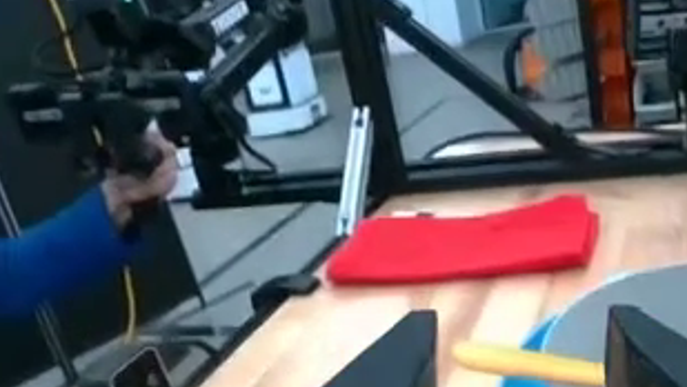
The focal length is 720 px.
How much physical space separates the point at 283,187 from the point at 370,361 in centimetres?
82.4

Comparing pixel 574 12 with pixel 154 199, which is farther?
pixel 574 12

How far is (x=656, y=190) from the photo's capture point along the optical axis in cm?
66.0

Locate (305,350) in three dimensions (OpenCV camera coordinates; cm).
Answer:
(-2.6, 11.5, 53.5)

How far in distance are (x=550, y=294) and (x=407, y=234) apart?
0.577ft

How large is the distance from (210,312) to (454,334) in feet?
8.00

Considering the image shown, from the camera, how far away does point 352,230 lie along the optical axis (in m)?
0.74

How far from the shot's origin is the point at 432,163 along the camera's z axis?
85.1 cm

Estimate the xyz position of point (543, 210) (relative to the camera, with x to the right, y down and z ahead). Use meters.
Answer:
(0.182, 0.015, 0.636)

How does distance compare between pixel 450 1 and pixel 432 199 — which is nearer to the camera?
pixel 432 199

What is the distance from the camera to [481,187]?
2.571 ft

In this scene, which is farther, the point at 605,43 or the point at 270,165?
the point at 605,43

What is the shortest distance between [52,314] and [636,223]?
7.675 ft

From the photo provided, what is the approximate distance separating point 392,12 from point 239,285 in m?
2.41

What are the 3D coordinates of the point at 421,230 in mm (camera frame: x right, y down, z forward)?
(75, 35, 672)

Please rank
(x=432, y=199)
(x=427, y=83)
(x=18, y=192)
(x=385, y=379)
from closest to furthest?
(x=385, y=379) < (x=432, y=199) < (x=18, y=192) < (x=427, y=83)

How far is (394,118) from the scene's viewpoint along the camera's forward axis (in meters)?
0.83

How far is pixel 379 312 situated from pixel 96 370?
20.4cm

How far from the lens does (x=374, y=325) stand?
0.54 meters

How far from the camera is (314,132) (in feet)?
15.69

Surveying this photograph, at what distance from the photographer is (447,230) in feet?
2.17

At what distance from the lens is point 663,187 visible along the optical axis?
662 millimetres

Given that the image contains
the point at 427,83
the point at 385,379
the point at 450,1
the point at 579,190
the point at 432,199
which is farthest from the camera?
the point at 450,1
